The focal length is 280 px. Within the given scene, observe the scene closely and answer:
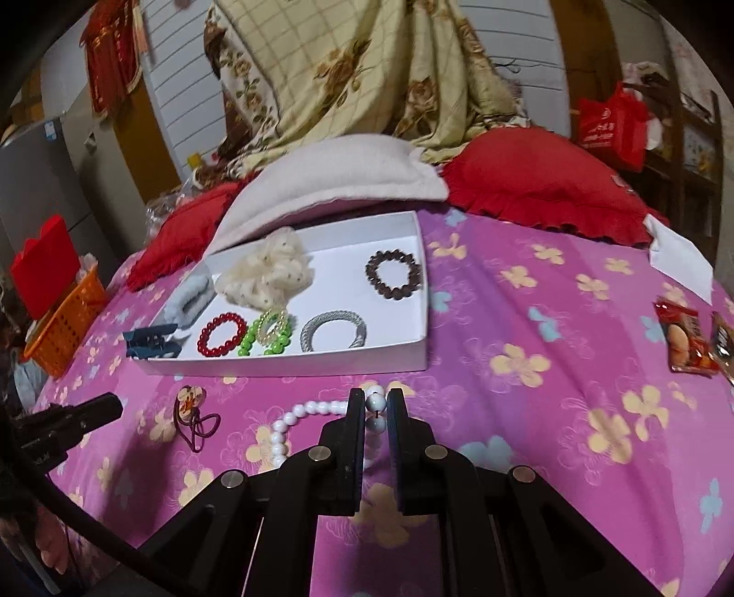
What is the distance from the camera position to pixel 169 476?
0.552ft

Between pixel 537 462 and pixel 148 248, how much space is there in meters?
0.817

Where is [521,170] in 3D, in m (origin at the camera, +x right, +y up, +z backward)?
(0.215, 0.220, -0.312)

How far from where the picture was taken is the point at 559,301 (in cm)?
21.0

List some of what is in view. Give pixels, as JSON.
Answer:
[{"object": "white bracelet", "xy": [293, 426]}]

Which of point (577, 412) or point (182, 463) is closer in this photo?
point (577, 412)

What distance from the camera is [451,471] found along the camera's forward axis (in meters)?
0.068

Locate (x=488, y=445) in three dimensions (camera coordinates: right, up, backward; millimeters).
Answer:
(71, -71, -147)

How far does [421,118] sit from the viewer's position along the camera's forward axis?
0.721 m

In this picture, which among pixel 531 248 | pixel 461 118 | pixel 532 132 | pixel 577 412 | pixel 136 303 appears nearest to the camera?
pixel 577 412

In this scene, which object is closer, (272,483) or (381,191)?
(272,483)

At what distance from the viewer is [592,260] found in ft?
0.783

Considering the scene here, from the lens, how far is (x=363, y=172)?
36.8cm

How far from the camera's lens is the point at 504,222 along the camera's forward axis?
1.061ft

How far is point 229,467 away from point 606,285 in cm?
37.1

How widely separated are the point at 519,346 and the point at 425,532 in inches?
5.64

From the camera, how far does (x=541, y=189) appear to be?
295 mm

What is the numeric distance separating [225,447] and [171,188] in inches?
57.33
